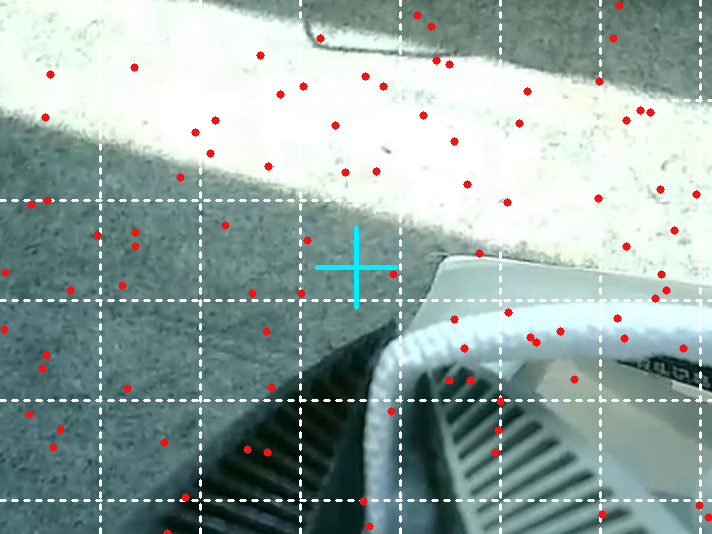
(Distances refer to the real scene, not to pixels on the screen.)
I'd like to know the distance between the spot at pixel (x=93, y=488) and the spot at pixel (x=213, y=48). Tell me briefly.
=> Best guess: 17.4 cm.
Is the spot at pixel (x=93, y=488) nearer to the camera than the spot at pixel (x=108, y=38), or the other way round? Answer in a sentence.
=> The spot at pixel (x=93, y=488) is nearer the lens.
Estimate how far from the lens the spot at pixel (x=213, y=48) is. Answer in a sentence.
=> It's about 32.3 cm away.
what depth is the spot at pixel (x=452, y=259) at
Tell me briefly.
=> 28.7 cm from the camera.
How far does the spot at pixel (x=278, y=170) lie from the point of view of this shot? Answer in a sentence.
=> It's 30.8 cm away.
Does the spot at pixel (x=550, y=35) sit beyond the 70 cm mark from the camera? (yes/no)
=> No
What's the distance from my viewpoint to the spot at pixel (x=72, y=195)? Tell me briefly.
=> Looks like 31.1 cm.
